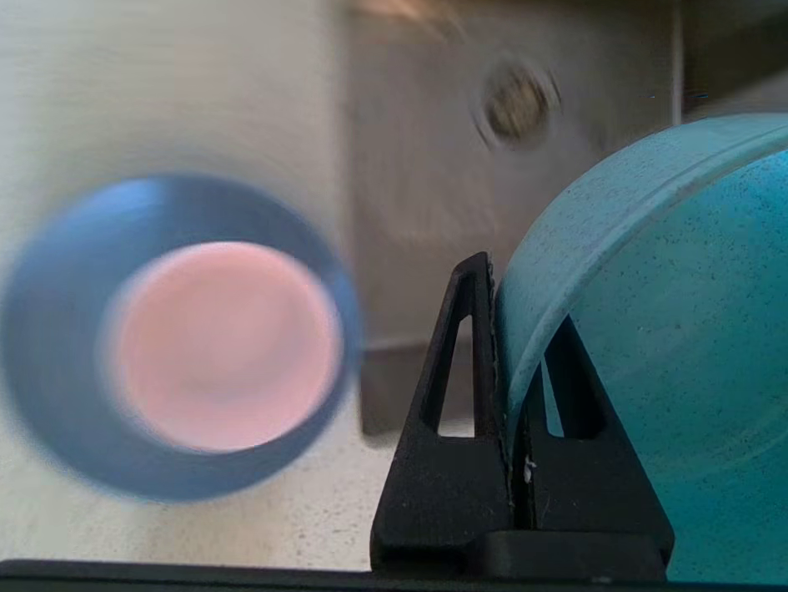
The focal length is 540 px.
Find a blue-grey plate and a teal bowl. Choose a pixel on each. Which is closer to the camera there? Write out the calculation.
Blue-grey plate: pixel (48, 342), depth ≈ 31.1 cm
Teal bowl: pixel (740, 367), depth ≈ 16.9 cm
Compare the depths: 16.9 < 31.1
Closer to the camera: teal bowl
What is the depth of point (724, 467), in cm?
17.5
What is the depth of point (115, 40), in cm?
31.1
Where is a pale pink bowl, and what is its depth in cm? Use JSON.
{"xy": [223, 345], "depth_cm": 33.3}
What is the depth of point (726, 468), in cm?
17.5
